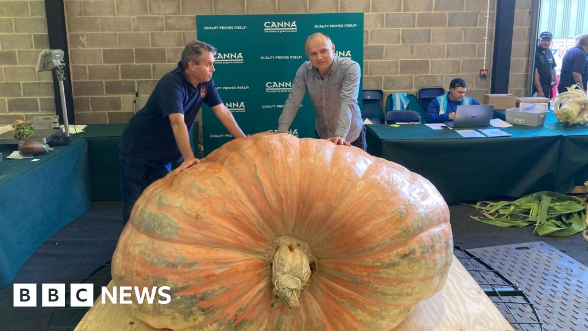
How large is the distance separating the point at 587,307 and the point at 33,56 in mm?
5686

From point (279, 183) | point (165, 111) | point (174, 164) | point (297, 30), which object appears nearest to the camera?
point (279, 183)

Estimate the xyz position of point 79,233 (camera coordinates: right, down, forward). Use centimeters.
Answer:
(-166, 53, 364)

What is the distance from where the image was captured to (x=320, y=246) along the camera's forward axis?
1.25m

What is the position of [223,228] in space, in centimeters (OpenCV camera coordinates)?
(-18, 16, 122)

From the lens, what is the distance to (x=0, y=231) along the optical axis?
271 centimetres

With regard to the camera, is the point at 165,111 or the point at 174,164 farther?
the point at 174,164

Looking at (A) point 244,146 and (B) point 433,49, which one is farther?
(B) point 433,49

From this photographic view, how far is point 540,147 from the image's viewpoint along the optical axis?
3963mm

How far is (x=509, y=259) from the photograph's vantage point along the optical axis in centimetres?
304

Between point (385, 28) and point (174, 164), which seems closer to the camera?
point (174, 164)

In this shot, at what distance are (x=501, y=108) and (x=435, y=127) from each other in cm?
125

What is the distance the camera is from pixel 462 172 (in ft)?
13.1

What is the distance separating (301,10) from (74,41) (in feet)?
8.60

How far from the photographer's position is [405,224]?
127 cm

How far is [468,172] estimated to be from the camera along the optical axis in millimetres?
3994

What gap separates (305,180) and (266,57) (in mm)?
3830

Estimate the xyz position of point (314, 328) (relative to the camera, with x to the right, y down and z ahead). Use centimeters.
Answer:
(5, 44, 126)

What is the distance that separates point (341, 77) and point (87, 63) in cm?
365

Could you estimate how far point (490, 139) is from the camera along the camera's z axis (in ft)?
12.8

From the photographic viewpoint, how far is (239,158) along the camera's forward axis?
1.34 meters

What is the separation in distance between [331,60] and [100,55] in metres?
3.51

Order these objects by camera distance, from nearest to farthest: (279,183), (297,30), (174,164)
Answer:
(279,183)
(174,164)
(297,30)
